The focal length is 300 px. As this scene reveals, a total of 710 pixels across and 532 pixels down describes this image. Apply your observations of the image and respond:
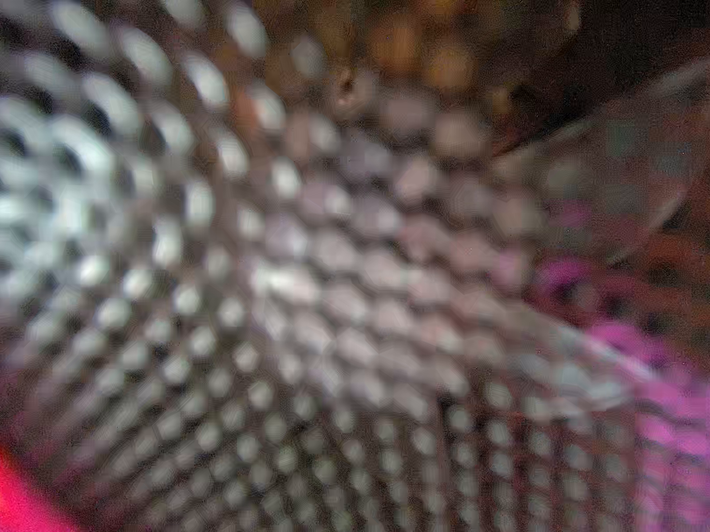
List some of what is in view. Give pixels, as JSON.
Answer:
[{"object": "blurred grille", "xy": [275, 299]}]

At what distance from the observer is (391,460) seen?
0.065 metres

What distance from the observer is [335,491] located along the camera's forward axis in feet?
0.216

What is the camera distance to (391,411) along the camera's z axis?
0.057 meters

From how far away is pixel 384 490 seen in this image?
0.070 metres

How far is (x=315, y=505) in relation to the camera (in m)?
0.063

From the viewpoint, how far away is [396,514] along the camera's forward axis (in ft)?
0.197

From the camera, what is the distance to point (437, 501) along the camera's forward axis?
63 millimetres
